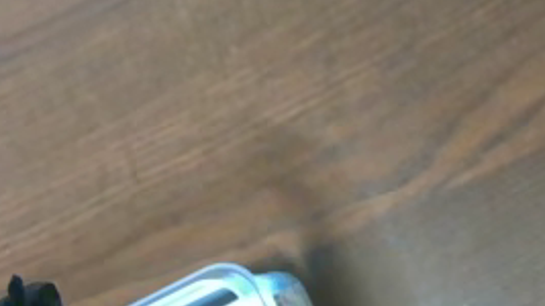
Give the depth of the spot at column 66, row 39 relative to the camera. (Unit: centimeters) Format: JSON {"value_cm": 45.9}
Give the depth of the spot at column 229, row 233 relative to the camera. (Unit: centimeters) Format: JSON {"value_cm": 41.0}
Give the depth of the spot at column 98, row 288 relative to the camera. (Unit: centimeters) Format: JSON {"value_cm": 43.5}
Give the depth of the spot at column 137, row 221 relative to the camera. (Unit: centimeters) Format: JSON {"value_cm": 43.1}
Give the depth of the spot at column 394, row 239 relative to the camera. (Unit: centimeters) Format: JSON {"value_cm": 37.6}
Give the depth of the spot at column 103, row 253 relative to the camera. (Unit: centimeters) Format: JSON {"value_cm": 43.6}
